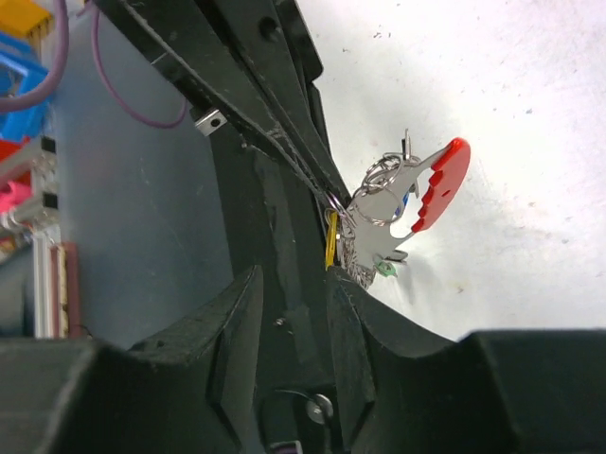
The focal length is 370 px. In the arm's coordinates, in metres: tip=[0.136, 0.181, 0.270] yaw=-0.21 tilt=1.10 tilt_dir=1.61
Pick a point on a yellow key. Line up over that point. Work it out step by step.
Yellow key: at (333, 236)
Spot straight below the gripper: (410, 285)
Gap right in the image: about 0.005 m, ignoring height (the point only appears left of the landing spot because of the viewpoint)
Gap up in the image: about 0.019 m
Image right, in the arm's axes = (cos(yaw), sin(yaw)) = (cos(-0.21), sin(-0.21)) = (0.978, -0.208)
Image up, in the arm's axes = (-sin(yaw), cos(yaw)) = (0.208, 0.978)
Move = gap right * image right + gap up * image up = 0.005 * (0.978, -0.208) + 0.019 * (0.208, 0.978) = (0.009, 0.018) m
New position = tip + move = (0.136, 0.181) + (0.009, 0.018) = (0.145, 0.199) m
Distance to move = sqrt(0.009^2 + 0.018^2) = 0.02012 m
Lined up to begin with (within 0.02 m)? 0.02012 >= 0.02, so no
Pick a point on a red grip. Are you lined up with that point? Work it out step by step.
Red grip: at (451, 167)
Spot straight below the gripper: (410, 285)
Gap right in the image: about 0.058 m
Gap up in the image: about 0.059 m
Image right, in the arm's axes = (cos(yaw), sin(yaw)) = (cos(-0.21), sin(-0.21)) = (0.978, -0.208)
Image up, in the arm's axes = (-sin(yaw), cos(yaw)) = (0.208, 0.978)
Move = gap right * image right + gap up * image up = 0.058 * (0.978, -0.208) + 0.059 * (0.208, 0.978) = (0.069, 0.046) m
New position = tip + move = (0.136, 0.181) + (0.069, 0.046) = (0.205, 0.227) m
Distance to move = sqrt(0.069^2 + 0.046^2) = 0.083 m
Lined up (within 0.02 m)? 0.083 >= 0.02, so no
